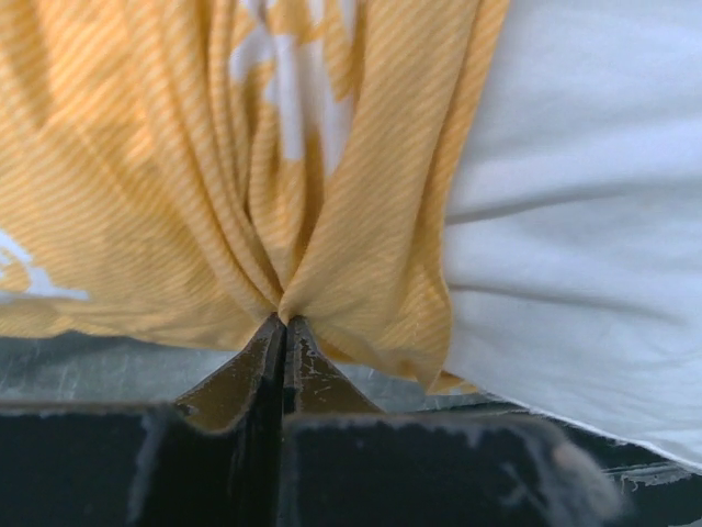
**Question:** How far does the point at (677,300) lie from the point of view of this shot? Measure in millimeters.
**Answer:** approx. 139 mm

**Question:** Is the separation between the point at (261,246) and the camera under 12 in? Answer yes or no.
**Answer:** yes

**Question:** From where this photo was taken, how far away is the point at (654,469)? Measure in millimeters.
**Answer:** approx. 386 mm

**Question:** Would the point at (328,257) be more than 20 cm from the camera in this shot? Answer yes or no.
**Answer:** no

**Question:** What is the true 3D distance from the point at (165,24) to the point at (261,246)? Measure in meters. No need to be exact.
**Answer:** approx. 0.06 m

